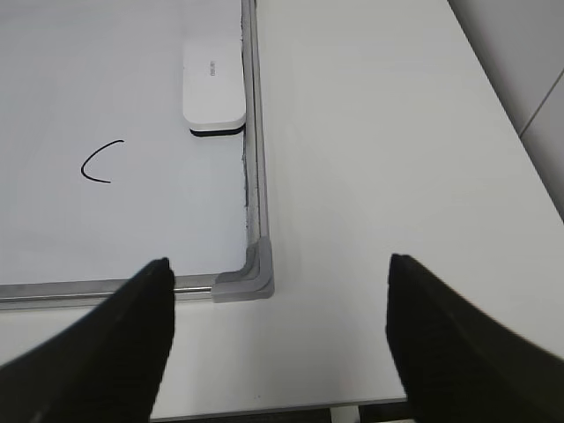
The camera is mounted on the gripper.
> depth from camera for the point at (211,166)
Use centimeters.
Close to 42.8 cm.
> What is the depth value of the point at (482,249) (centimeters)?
It's about 38.9 cm away.
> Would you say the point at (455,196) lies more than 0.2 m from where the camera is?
Yes.
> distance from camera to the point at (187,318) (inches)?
I'd say 13.7 in.
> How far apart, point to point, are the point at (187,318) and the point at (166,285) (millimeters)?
Just about 254 mm.
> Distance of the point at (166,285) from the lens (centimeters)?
Maybe 10.9 cm.
